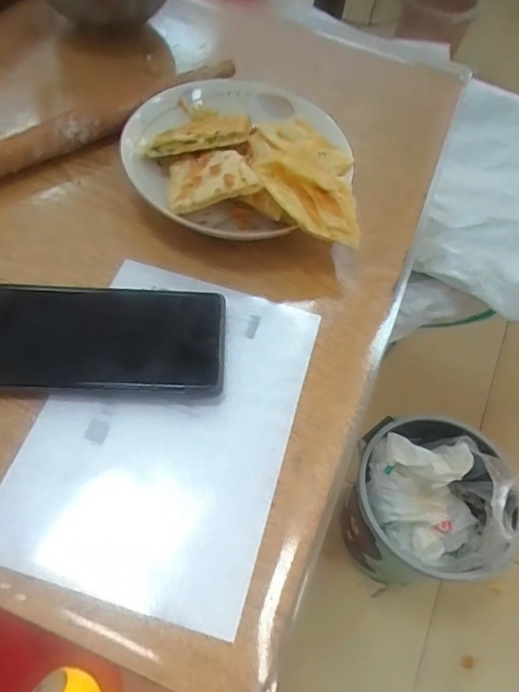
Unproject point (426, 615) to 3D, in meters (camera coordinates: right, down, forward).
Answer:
(0.306, 0.494, 0.963)

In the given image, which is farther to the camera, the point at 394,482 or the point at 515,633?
the point at 515,633

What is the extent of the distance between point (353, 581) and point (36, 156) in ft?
2.937

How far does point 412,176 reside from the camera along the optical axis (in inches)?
17.19

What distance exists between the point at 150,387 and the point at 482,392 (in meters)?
1.063

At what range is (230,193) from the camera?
0.361 meters

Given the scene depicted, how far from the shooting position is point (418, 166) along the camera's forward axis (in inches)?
17.43

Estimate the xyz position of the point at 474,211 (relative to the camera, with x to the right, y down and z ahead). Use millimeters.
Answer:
(299, -187, 731)

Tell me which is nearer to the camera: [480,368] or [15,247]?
[15,247]

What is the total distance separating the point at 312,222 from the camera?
1.168 ft

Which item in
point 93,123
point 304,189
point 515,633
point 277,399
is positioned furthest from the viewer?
point 515,633

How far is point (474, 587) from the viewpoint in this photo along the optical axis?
100.4 centimetres

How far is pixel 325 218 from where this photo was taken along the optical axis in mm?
360

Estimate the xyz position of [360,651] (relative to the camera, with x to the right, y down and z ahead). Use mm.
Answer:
(179, 542, 933)

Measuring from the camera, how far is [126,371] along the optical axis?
1.038ft

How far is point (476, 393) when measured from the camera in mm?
1206

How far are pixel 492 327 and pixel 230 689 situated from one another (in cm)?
109.4

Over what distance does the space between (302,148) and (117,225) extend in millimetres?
152

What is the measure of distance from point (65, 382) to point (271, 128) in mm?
252

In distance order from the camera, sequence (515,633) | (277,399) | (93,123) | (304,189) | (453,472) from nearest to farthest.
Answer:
(277,399)
(304,189)
(93,123)
(453,472)
(515,633)

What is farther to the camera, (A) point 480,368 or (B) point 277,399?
(A) point 480,368

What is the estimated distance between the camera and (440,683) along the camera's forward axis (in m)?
0.912

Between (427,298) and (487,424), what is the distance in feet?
2.034
